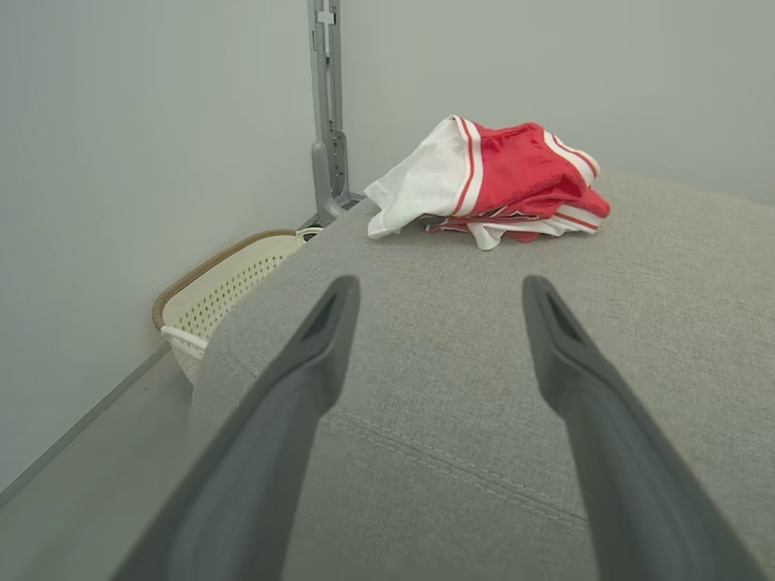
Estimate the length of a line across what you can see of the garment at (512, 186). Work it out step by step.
Real span: about 19.4 cm
Edges: (386, 174), (598, 195)
Apparent span = sqrt((598 - 386)^2 + (195 - 174)^2) = 213 px
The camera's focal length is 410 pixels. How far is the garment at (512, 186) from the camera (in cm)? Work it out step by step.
Depth = focal length * real span / apparent span = 410 * 19.4 / 213 = 37.3 cm
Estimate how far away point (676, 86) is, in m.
0.730
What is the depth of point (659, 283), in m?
0.319
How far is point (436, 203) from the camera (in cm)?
33.7
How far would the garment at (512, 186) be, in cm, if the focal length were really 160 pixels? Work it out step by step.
Depth = focal length * real span / apparent span = 160 * 19.4 / 213 = 14.6 cm
